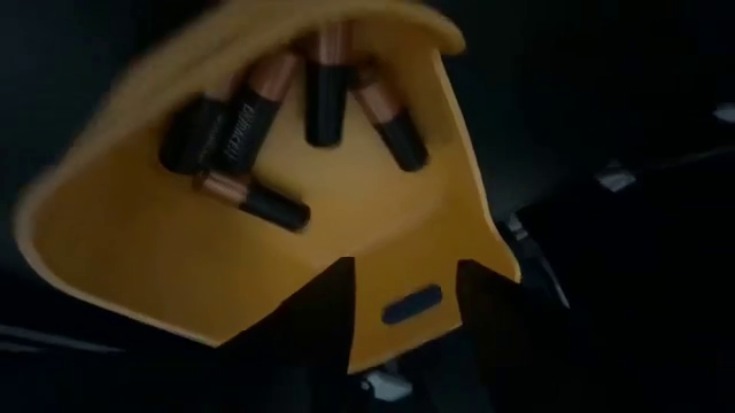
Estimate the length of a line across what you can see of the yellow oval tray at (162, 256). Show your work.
Physical size: about 12.4 cm
Edge pixels: (32, 185), (481, 185)
Size in pixels = 481 - 32 = 449 px
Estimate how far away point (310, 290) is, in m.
0.08
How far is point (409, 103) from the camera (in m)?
0.13
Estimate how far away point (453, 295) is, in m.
0.17
